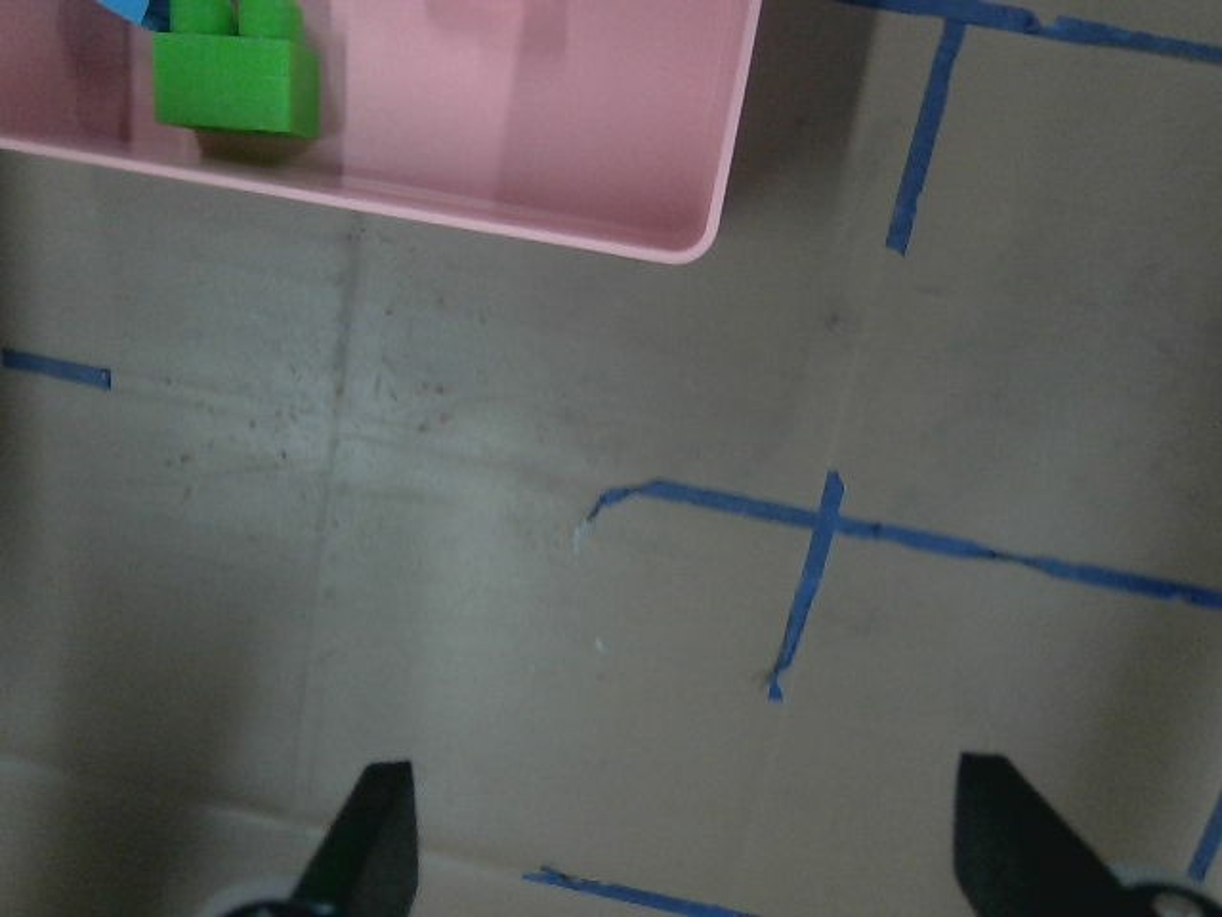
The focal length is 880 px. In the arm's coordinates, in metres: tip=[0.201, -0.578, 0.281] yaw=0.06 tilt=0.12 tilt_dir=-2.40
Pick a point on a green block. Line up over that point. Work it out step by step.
Green block: at (214, 81)
Where the gripper would land: (694, 478)
Gap right in the picture ≈ -0.207 m
Gap up in the picture ≈ 0.185 m
Picture right, in the arm's axes = (cos(yaw), sin(yaw)) = (cos(0.06), sin(0.06)) = (0.998, 0.060)
Picture up, in the arm's axes = (-sin(yaw), cos(yaw)) = (-0.060, 0.998)
Move = gap right × picture right + gap up × picture up = -0.207 × (0.998, 0.060) + 0.185 × (-0.060, 0.998) = (-0.218, 0.172) m
Target = tip + move = (0.201, -0.578) + (-0.218, 0.172) = (-0.017, -0.406) m
Distance to move = √((-0.218)² + 0.172²) = 0.278 m
Lined up before the move (within 0.02 m)? 0.278 ≥ 0.02, so no
